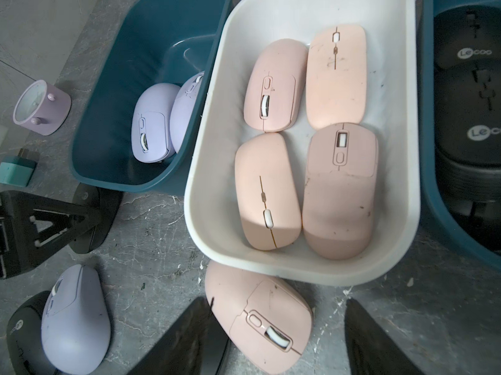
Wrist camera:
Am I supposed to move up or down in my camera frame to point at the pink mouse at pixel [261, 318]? Direction: down.
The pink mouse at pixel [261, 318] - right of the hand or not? No.
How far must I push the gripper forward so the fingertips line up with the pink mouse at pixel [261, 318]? Approximately 4 cm.
